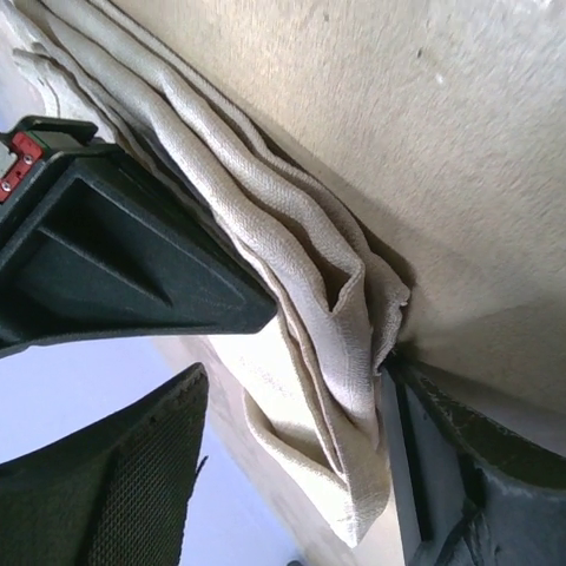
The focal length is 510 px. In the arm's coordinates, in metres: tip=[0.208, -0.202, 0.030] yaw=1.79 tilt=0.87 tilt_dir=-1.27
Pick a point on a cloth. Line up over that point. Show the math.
Cloth: pixel (109, 79)
Spot straight below the gripper: (317, 363)
Gap right in the picture ≈ -0.117 m
Gap up in the picture ≈ 0.038 m
Picture right, in the arm's axes = (cos(yaw), sin(yaw)) = (cos(1.79), sin(1.79)) = (-0.217, 0.976)
Picture up, in the arm's axes = (-sin(yaw), cos(yaw)) = (-0.976, -0.217)
Move = gap right * picture right + gap up * picture up = -0.117 * (-0.217, 0.976) + 0.038 * (-0.976, -0.217) = (-0.012, -0.122) m
Target = tip + move = (0.208, -0.202) + (-0.012, -0.122) = (0.196, -0.324) m
Distance to move = sqrt((-0.012)^2 + (-0.122)^2) = 0.123 m
Lined up before the move (within 0.02 m)? 0.123 >= 0.02, so no
